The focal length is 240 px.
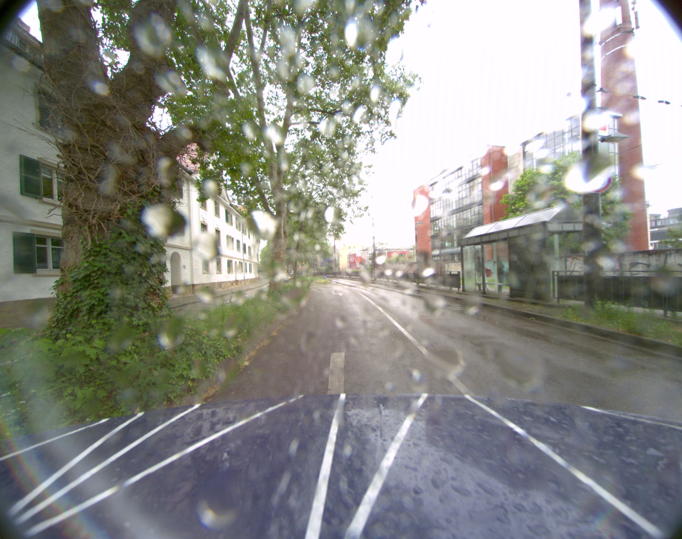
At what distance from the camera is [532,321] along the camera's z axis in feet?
22.2

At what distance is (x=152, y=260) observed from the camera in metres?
3.46

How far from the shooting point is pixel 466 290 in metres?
11.6

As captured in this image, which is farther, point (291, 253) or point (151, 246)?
point (291, 253)

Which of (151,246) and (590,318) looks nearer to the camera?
(151,246)

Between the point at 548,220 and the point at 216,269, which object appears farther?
the point at 216,269

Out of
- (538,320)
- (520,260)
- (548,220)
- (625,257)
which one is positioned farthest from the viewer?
(625,257)

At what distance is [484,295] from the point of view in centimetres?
1030

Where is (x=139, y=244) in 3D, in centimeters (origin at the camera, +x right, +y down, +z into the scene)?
(-272, -34, 329)

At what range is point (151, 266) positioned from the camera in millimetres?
3489

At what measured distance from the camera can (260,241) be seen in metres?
62.7

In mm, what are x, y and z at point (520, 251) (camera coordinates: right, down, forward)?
(6353, -644, 8533)

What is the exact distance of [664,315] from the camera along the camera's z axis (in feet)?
16.8

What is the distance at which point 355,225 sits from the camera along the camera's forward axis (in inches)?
766

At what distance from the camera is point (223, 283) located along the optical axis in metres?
26.1

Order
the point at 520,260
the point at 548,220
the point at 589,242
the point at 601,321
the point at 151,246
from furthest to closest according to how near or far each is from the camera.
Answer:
the point at 589,242 > the point at 520,260 > the point at 548,220 > the point at 601,321 > the point at 151,246

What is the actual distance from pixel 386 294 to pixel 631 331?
11.1 metres

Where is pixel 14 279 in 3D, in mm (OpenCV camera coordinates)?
(-11866, 376, 8900)

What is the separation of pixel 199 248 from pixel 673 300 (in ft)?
83.3

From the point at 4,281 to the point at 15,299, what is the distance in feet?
2.42

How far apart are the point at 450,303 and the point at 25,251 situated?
16938 millimetres

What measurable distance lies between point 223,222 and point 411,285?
21.6m

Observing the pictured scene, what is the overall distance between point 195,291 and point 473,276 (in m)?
20.4
